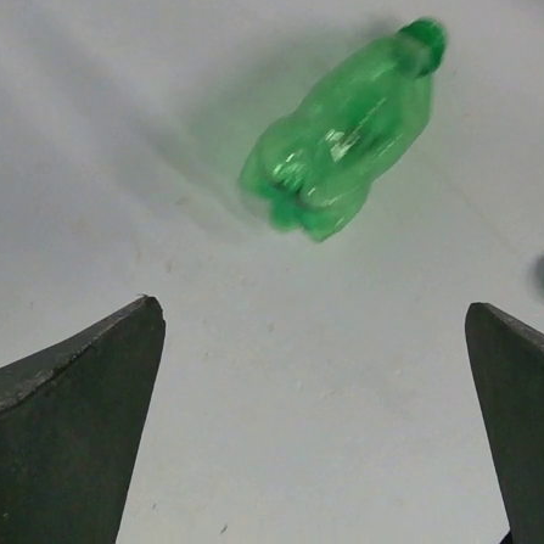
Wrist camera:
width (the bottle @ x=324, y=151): 56 millimetres
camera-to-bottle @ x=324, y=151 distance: 237 millimetres
